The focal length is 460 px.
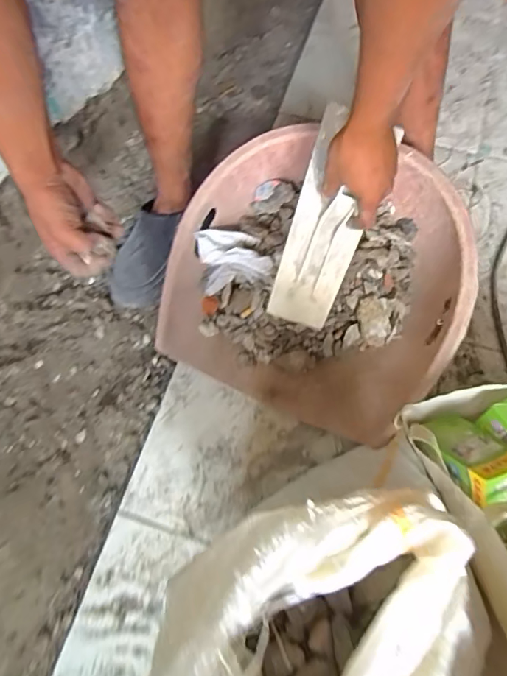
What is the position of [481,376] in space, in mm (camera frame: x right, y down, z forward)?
(356, 60, 718)

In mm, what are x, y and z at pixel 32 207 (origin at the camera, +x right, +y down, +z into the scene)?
(-241, -142, 501)

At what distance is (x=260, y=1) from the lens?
114.8 cm

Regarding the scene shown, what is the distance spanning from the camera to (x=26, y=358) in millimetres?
778

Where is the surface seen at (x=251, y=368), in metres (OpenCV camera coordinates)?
(-0.003, 0.047, 0.714)

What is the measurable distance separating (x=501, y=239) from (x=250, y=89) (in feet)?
2.03

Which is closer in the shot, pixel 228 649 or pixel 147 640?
pixel 228 649

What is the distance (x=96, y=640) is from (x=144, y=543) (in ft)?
0.41

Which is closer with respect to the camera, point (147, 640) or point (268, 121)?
point (147, 640)

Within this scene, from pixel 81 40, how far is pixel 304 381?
630 millimetres

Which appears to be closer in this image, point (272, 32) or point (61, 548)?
point (61, 548)

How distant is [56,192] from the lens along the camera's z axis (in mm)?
506

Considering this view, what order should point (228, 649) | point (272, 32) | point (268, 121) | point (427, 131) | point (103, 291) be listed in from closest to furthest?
point (228, 649), point (427, 131), point (103, 291), point (268, 121), point (272, 32)

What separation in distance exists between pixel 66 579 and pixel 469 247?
2.358ft

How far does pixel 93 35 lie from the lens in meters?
0.72

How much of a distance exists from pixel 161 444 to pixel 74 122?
1.899ft

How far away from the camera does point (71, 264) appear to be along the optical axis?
54.7cm

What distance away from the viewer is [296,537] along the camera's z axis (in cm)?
29.4

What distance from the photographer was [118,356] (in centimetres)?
78.3

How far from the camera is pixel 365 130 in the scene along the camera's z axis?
1.558 ft

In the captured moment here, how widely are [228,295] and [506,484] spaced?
446mm

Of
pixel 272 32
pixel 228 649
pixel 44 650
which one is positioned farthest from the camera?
pixel 272 32

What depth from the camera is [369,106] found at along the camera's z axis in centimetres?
45.7
